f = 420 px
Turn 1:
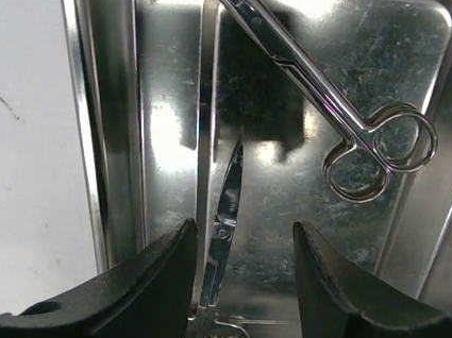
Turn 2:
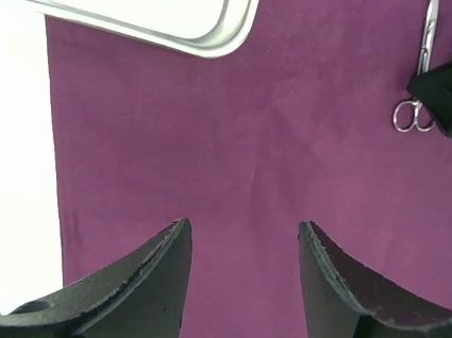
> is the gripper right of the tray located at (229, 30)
Yes.
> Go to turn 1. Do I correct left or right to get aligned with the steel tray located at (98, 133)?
left
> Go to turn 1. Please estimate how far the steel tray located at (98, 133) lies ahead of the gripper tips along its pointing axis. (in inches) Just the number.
0.3
